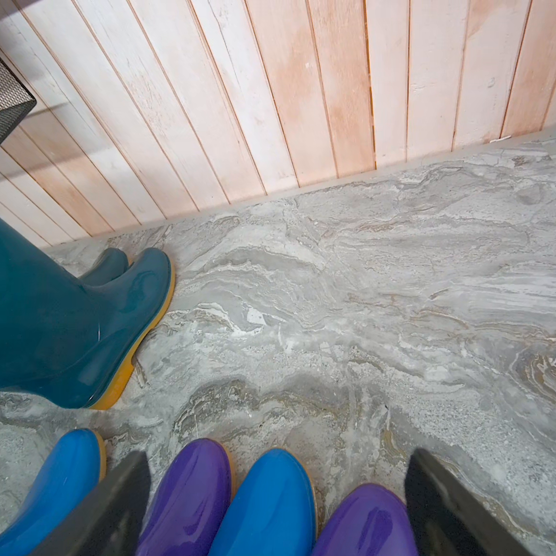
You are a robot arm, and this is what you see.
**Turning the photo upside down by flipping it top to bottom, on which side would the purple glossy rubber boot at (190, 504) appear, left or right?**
left

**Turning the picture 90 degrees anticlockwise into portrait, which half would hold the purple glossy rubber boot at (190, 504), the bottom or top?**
bottom

